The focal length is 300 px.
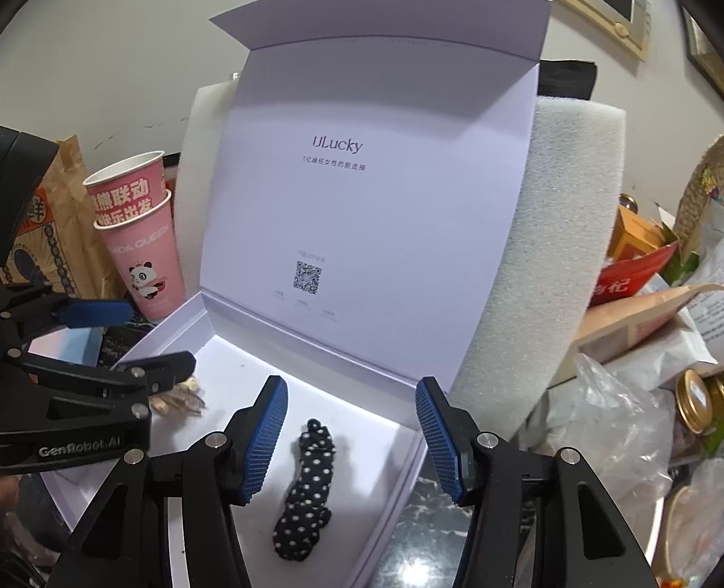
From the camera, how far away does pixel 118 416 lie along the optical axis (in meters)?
0.07

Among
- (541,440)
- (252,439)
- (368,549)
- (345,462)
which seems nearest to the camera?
(252,439)

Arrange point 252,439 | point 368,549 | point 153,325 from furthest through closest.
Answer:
point 153,325 > point 368,549 > point 252,439

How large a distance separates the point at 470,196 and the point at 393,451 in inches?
7.21

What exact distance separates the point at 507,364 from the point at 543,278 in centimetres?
5.6

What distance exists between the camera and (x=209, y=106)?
203mm

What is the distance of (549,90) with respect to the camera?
117 millimetres

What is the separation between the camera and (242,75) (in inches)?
7.22

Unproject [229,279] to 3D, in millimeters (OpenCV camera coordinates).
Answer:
(-108, -12, 224)

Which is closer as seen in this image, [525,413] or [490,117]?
[490,117]

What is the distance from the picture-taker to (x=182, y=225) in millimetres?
245

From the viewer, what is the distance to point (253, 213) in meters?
0.20

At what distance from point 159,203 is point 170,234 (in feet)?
0.12

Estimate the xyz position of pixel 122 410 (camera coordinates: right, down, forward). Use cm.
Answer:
(-8.4, 4.0, 7.2)

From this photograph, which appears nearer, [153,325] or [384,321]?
[384,321]

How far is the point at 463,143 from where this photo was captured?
0.14 metres

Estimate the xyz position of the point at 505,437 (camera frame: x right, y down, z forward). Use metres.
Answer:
(0.103, 0.101, 0.175)

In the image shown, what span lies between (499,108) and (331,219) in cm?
12.6

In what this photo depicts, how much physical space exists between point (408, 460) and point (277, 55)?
32.5 cm

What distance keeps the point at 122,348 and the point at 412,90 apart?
1.185 ft

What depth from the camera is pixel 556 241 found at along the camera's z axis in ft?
0.44

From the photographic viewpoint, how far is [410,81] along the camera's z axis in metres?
0.14

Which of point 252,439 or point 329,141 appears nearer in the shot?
point 252,439
